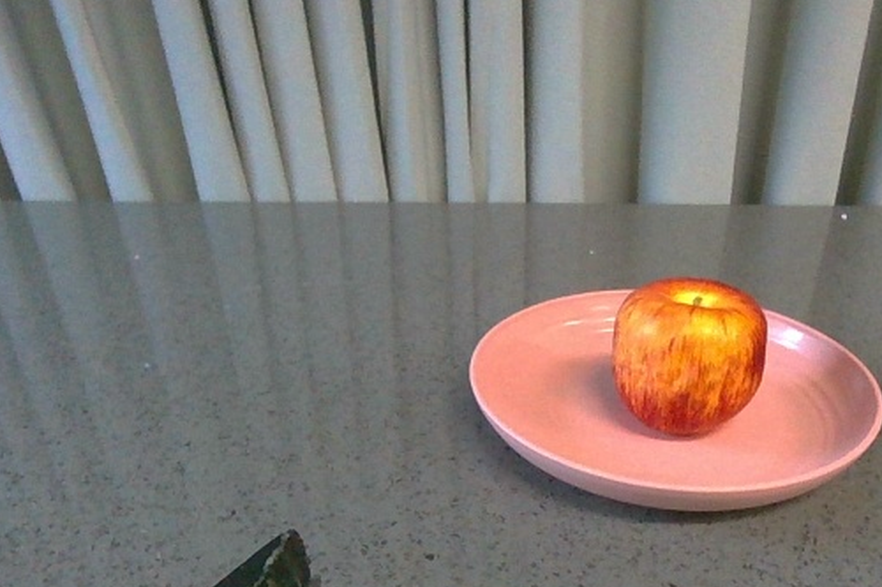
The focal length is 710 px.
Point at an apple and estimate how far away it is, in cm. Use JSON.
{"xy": [692, 334], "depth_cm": 29.2}
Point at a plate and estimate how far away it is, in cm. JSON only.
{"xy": [542, 386], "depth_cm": 36.6}
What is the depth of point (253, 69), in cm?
63.9
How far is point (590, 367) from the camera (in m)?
0.388
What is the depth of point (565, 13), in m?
0.612
